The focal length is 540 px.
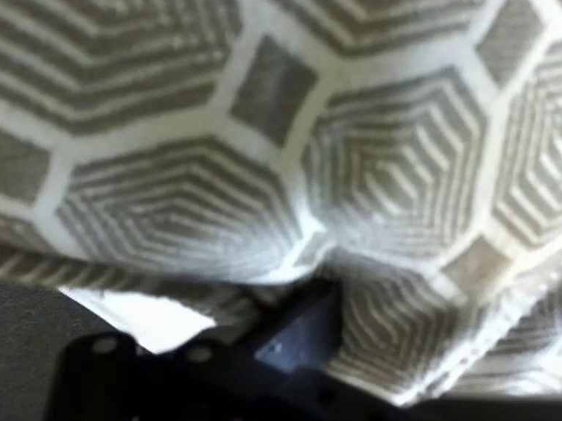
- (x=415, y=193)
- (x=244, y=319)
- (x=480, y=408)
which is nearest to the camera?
(x=480, y=408)

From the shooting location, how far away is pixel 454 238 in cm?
11.8

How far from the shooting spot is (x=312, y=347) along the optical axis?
128 millimetres

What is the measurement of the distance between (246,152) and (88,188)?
0.029m

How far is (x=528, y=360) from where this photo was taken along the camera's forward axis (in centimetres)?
14.9

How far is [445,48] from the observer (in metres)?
0.097

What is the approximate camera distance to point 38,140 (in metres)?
0.097

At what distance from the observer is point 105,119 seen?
0.097 m

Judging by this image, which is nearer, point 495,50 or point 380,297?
point 495,50

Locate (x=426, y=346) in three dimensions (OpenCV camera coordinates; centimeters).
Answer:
(3.8, 3.5, 13.6)

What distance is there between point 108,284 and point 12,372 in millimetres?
1026

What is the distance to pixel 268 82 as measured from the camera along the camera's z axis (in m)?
0.100

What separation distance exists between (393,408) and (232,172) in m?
0.053

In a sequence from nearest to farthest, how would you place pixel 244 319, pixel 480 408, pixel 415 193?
pixel 480 408, pixel 415 193, pixel 244 319

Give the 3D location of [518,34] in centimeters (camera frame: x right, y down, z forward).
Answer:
(4.4, -3.3, 9.8)

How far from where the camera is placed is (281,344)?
0.371 feet

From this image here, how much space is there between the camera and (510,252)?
12.3cm

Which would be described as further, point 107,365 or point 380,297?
point 380,297

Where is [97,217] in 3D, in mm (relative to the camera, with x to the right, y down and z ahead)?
(-34, 1, 106)

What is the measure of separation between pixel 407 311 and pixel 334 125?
2.12 inches

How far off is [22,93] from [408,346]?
10.2 cm

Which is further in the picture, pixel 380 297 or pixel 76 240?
pixel 380 297
